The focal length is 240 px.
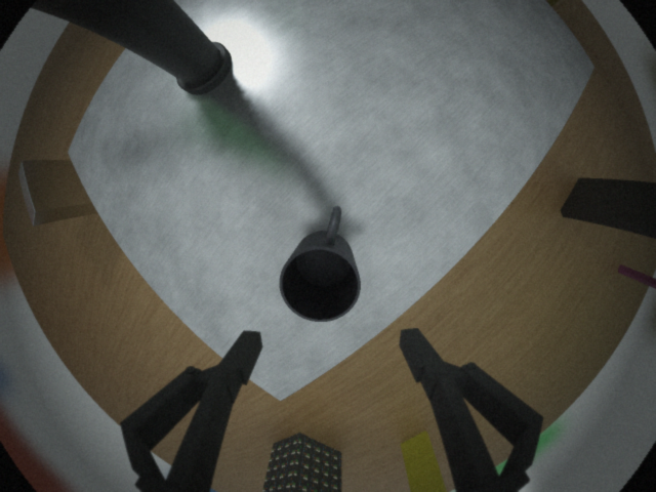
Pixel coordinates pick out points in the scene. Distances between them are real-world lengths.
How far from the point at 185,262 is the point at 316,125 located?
0.916 ft

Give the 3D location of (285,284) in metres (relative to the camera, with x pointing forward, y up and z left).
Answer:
(0.240, -0.040, 0.044)

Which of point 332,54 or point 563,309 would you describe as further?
point 563,309

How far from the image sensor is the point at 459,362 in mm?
1317

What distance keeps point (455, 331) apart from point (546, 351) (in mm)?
1227

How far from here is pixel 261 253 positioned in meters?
0.316

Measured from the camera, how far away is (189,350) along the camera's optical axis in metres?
1.352

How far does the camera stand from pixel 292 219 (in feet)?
1.001

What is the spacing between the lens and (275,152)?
0.286 m

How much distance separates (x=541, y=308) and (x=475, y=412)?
108.6cm

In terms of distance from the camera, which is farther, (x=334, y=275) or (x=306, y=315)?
(x=334, y=275)

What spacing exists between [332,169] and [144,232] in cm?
32.4

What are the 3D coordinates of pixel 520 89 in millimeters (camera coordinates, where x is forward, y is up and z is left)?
(244, 265, -326)

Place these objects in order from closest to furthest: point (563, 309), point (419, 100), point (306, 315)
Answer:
point (306, 315) < point (419, 100) < point (563, 309)

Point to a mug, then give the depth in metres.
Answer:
(321, 275), 0.316 metres

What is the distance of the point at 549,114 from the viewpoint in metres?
0.248

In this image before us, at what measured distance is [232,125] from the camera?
27.9 centimetres

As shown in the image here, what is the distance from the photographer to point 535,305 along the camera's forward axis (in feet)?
4.006
